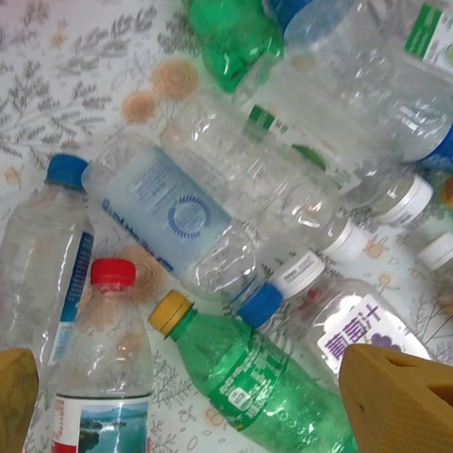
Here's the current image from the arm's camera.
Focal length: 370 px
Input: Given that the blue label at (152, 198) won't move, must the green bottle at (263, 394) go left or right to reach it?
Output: left
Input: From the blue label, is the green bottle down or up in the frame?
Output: down
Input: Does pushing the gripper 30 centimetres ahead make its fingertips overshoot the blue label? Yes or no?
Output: yes
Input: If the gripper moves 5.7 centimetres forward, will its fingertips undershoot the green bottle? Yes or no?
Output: yes
